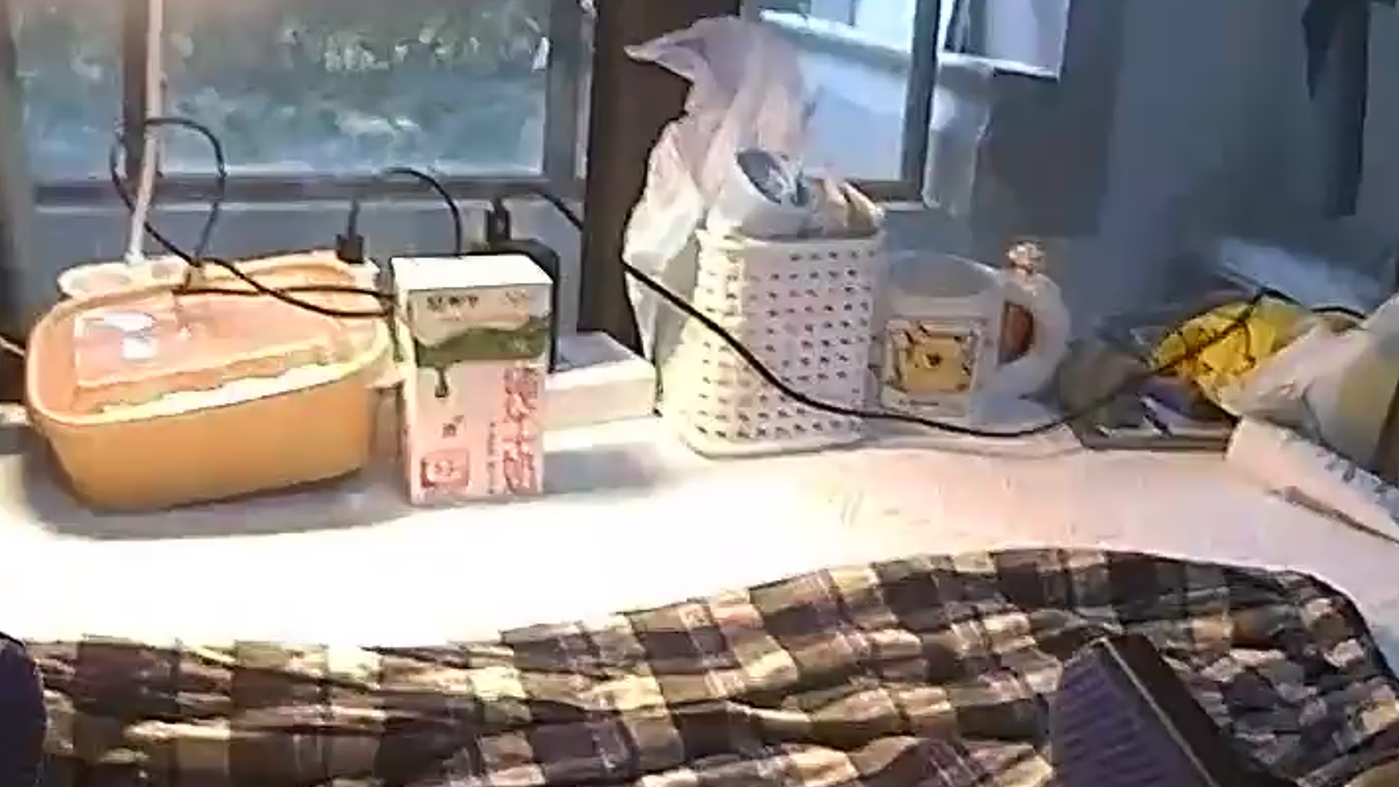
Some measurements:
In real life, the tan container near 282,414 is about 16.1 centimetres long.
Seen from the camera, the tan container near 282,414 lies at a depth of 52.0 centimetres.
